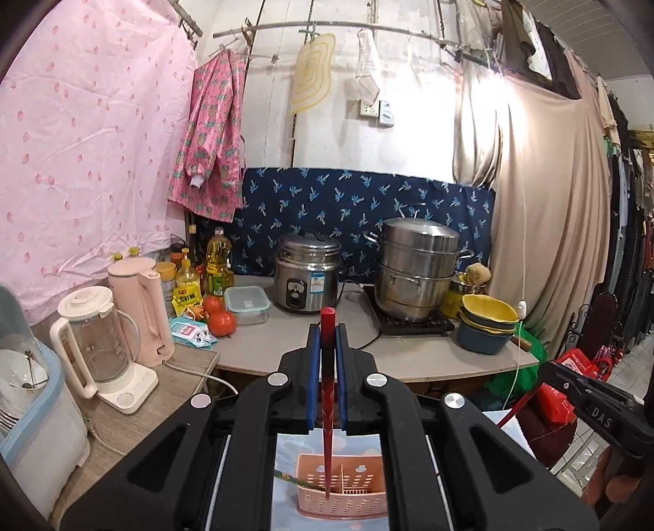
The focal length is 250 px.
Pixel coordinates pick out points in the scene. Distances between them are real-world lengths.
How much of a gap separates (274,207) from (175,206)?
0.430 metres

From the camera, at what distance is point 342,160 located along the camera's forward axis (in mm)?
1104

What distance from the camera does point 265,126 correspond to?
1045mm

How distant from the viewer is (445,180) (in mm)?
1137

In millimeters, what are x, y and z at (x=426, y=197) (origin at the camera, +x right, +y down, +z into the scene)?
(444, -305, 1039)

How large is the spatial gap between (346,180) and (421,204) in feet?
1.150

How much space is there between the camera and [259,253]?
115.5 cm

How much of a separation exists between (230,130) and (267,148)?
0.253m

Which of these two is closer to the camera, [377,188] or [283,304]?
[283,304]

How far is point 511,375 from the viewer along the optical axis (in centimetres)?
73.7

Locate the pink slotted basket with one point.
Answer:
(356, 486)

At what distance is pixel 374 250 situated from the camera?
1.150 m

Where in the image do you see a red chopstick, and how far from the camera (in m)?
(327, 388), 0.117 m

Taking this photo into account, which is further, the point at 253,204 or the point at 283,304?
the point at 253,204

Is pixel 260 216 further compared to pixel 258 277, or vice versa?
pixel 258 277

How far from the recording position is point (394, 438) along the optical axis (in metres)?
0.048

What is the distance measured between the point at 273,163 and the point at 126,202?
2.269 ft

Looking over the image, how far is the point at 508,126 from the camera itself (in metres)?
0.781

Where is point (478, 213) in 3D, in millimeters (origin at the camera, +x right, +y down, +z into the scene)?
(704, -239, 1006)
